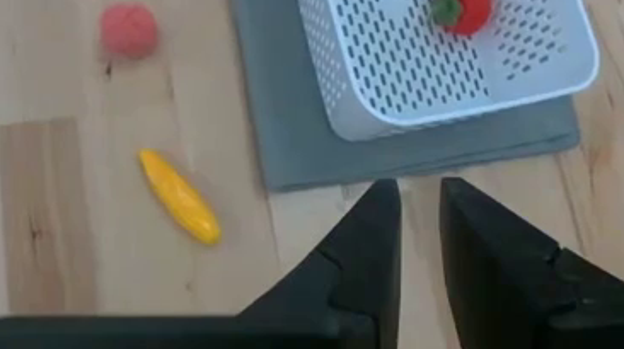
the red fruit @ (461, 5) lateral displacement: Right: 4.9 centimeters.
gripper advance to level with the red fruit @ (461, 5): 25.7 centimeters.
